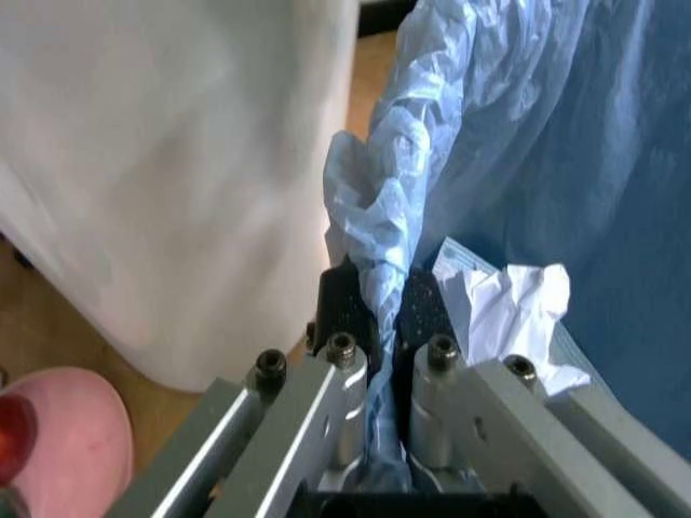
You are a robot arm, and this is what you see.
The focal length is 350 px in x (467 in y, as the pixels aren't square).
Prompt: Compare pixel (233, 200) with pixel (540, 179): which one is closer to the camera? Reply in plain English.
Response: Pixel (540, 179) is in front.

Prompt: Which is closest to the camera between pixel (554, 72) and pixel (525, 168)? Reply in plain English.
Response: Closer: pixel (554, 72)

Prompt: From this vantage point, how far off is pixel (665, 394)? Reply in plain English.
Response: 210 millimeters, roughly.

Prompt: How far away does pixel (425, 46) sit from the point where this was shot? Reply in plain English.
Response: 116 millimeters.

